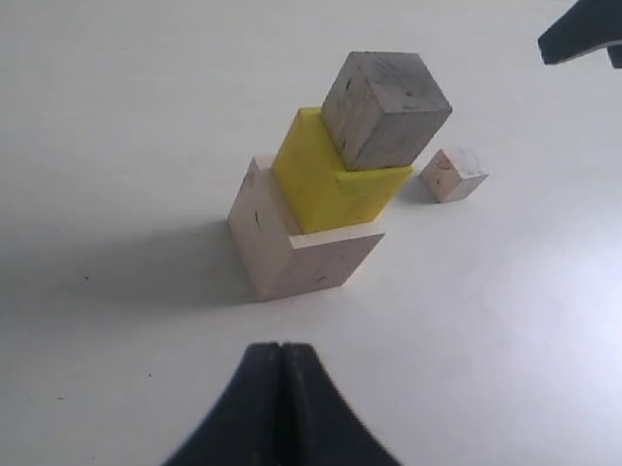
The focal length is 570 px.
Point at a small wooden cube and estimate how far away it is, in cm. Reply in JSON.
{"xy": [387, 106], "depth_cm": 31.5}
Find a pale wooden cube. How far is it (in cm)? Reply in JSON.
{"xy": [288, 262], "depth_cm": 39.6}
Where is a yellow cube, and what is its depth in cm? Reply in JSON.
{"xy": [330, 195], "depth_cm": 36.0}
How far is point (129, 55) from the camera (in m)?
0.552
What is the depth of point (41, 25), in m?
0.538
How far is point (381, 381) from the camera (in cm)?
43.6
